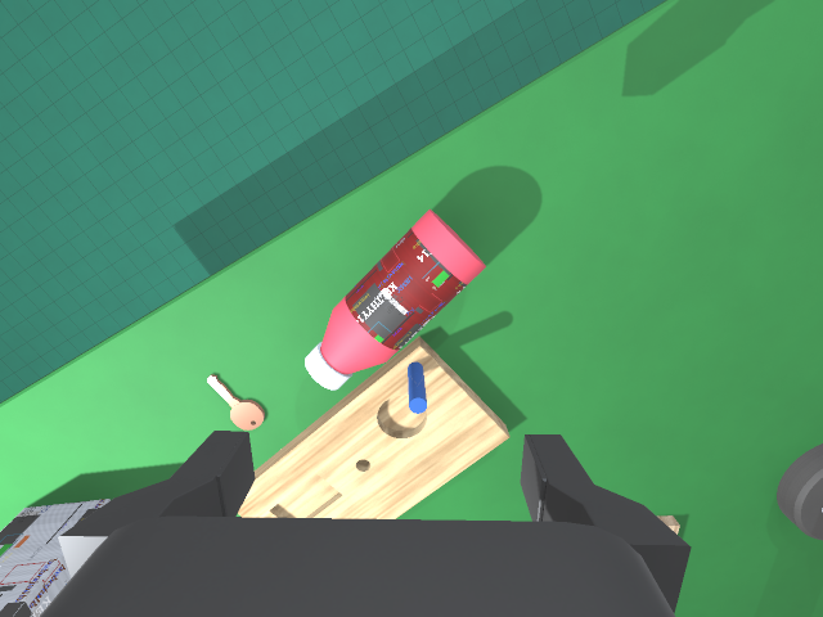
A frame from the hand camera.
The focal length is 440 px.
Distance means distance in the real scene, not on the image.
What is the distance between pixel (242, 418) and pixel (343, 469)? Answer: 8.4 centimetres
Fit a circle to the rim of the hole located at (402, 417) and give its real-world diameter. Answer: 3.6 centimetres
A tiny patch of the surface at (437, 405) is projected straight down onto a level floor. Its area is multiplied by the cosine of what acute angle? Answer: 0 deg
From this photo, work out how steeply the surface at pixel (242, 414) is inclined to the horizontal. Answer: 0 deg
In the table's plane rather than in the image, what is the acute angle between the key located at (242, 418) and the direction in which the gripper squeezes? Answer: 56 deg
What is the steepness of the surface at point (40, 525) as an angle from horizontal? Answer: 90 deg
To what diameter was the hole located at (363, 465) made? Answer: 1.1 centimetres
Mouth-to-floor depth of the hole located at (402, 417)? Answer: 0.9 centimetres
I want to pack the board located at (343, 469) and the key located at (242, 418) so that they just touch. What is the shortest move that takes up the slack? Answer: 2.6 centimetres
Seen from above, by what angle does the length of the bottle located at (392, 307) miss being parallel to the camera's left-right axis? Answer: 46 deg
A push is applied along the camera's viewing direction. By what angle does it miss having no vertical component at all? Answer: 70 deg
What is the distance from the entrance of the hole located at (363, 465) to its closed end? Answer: 1.0 centimetres
